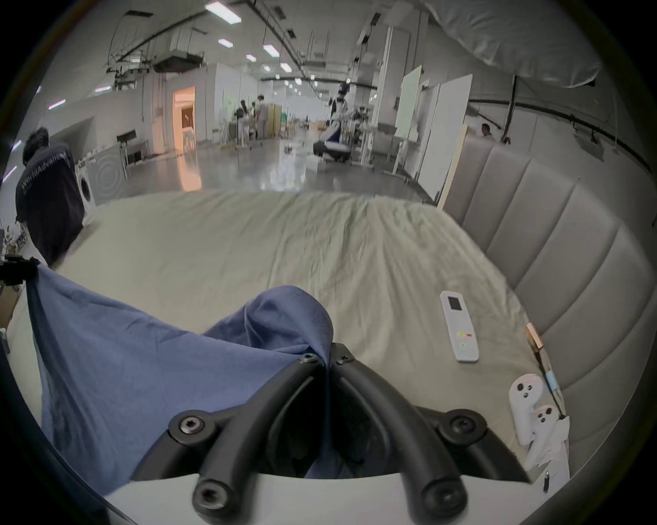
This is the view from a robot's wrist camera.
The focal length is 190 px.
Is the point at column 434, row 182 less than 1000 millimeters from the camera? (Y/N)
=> N
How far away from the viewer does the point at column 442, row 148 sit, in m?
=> 1.958
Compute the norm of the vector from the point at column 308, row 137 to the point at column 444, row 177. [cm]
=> 488.7
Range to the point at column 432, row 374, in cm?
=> 23.1
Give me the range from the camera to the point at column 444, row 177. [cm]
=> 194.6
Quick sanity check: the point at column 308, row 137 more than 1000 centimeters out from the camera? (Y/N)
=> N
